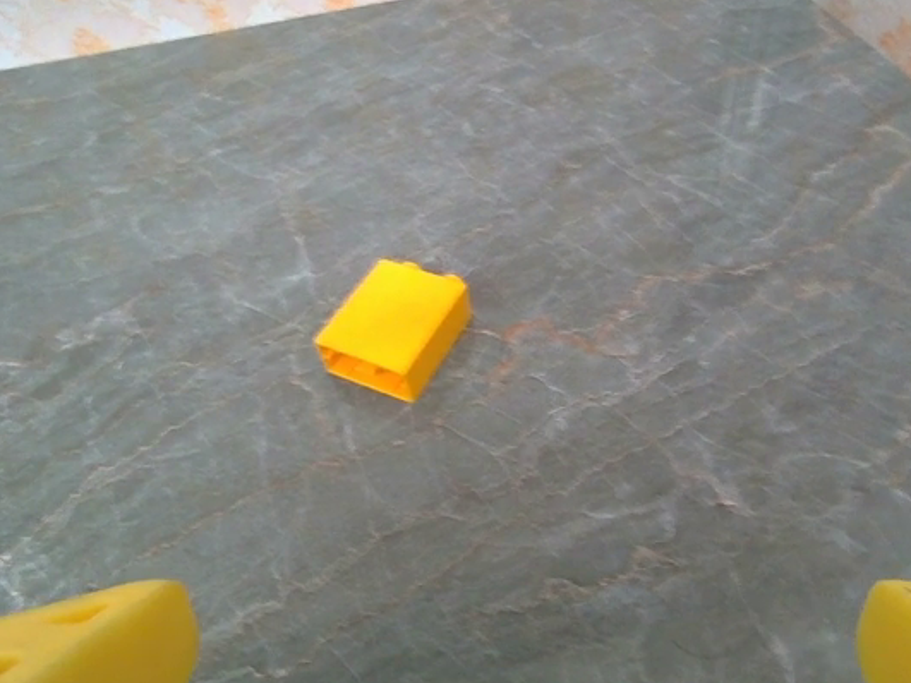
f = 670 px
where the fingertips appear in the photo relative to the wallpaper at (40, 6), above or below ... Below.
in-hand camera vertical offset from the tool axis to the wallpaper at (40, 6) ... 8.7 centimetres up.
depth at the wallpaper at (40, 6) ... 35.7 centimetres.
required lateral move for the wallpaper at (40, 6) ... Left.
